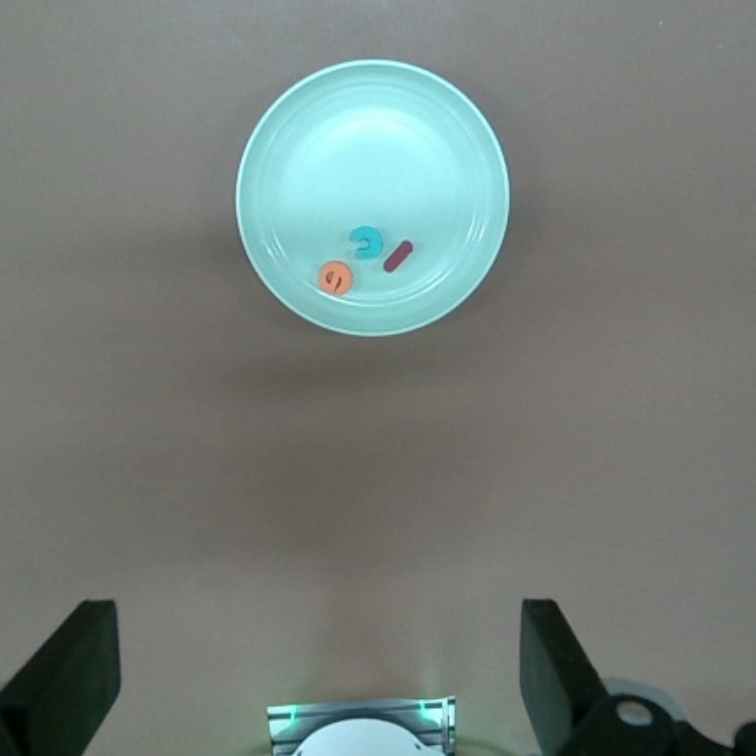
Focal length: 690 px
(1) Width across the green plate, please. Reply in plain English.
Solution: For the green plate, the width is 197 mm.
